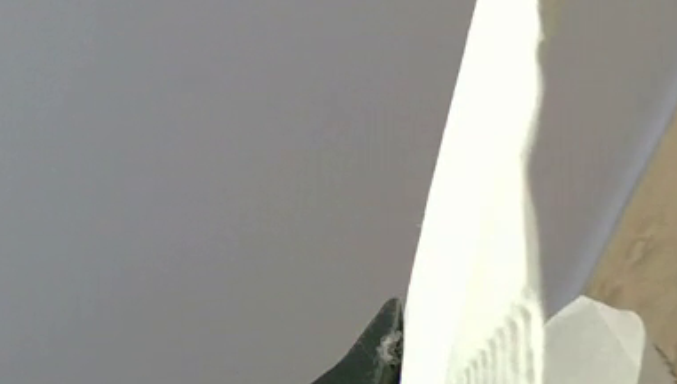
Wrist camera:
(1) Depth reading at the surface at (221,120)?
(A) 7.2 inches
(B) 13.9 inches
(C) 27.0 inches
(D) 3.7 inches
Solution: (C) 27.0 inches
(2) How far from the camera would you say the surface at (290,84) is?
(A) 27.7 inches
(B) 87.9 inches
(C) 40.7 inches
(D) 59.8 inches
Solution: (A) 27.7 inches
(3) depth of the surface at (580,160)
(A) 57.7 inches
(B) 109.5 inches
(C) 30.4 inches
Solution: (C) 30.4 inches
